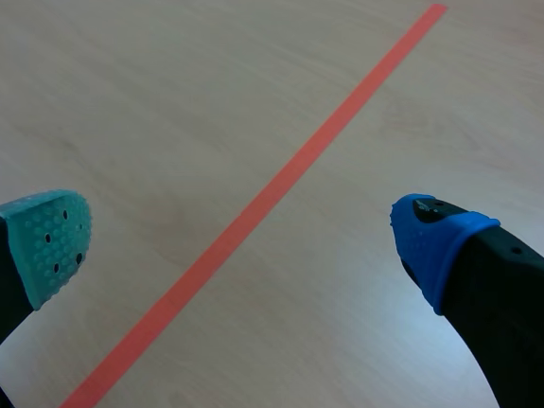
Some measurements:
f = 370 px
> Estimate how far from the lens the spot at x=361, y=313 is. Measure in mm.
About 286 millimetres.
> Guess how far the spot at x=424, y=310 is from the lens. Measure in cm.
About 28.1 centimetres.
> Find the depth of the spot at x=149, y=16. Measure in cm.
About 51.5 centimetres.
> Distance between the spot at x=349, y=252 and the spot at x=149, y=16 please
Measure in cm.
About 43.7 centimetres.
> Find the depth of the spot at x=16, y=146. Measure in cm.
About 41.0 centimetres.
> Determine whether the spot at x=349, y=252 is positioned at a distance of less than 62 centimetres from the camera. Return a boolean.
True
